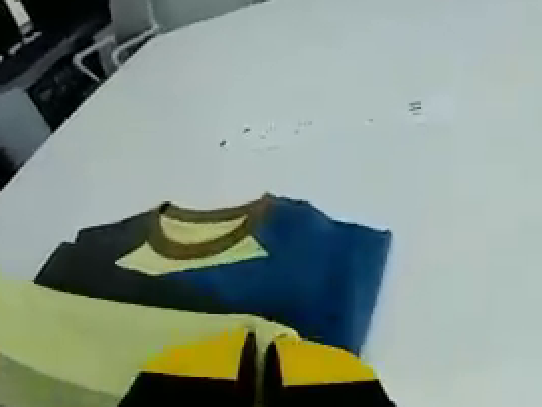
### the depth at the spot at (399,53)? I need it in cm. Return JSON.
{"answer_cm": 52.0}

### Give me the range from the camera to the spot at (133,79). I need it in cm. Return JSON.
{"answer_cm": 86.7}

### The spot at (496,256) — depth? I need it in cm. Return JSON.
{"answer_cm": 26.2}

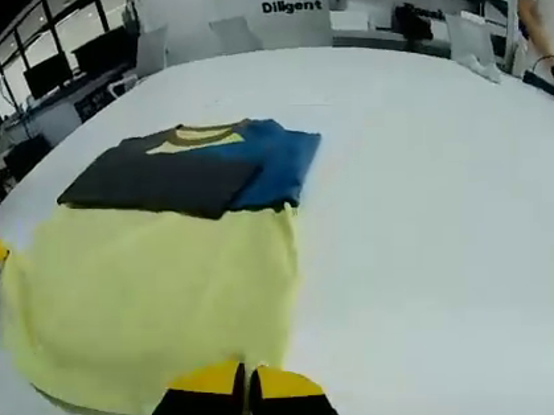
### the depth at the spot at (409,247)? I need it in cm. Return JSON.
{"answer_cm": 21.1}

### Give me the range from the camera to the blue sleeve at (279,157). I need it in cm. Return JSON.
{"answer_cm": 31.5}

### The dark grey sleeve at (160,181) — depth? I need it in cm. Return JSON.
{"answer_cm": 31.4}

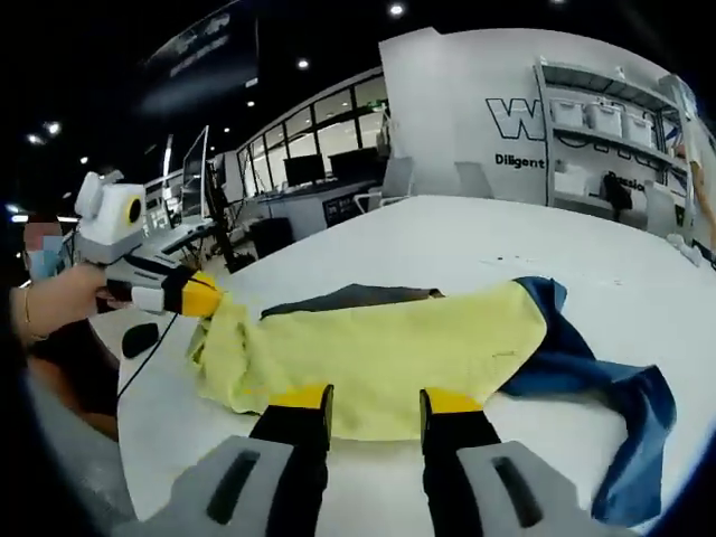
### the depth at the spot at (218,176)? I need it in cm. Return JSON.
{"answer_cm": 219.8}

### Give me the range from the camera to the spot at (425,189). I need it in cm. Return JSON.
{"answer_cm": 244.4}

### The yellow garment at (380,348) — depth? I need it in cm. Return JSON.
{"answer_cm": 19.9}

